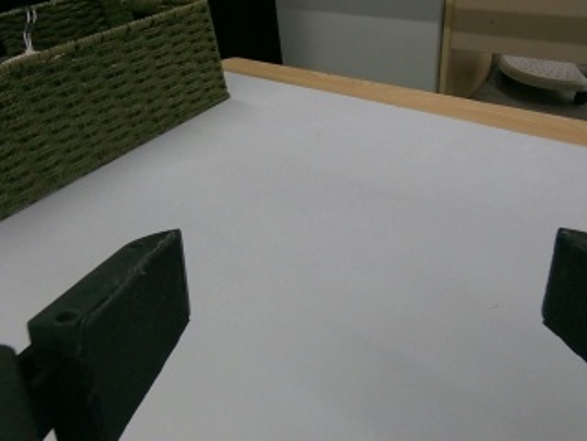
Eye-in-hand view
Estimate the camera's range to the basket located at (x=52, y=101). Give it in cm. 39.1 centimetres
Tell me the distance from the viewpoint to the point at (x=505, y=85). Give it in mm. 1767 millimetres
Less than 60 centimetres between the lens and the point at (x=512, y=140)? yes
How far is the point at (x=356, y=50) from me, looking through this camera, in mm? 1556 millimetres
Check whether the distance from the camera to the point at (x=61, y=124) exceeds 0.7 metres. no
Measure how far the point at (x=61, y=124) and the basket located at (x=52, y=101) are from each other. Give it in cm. 2.1 centimetres
